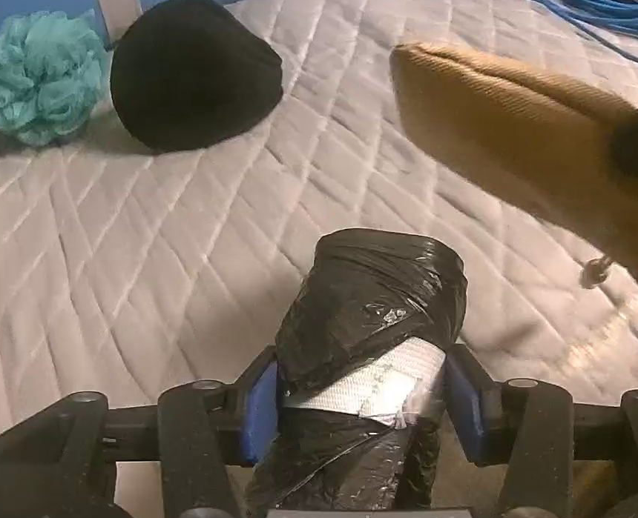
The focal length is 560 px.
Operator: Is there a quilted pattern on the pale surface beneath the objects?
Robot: Yes, the pale surface has a quilted pattern.
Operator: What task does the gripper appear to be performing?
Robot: The gripper appears to be grasping a bundle wrapped in black plastic with a white band around it.
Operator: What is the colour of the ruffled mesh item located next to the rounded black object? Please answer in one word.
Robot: Teal
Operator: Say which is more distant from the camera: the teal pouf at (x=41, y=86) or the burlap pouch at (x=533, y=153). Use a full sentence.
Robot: Comparing the burlap pouch at (x=533, y=153) and the teal pouf at (x=41, y=86), the more distant object is the teal pouf.
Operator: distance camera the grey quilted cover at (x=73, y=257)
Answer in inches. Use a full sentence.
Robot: The range from the camera to the grey quilted cover at (x=73, y=257) is 13.7 inches.
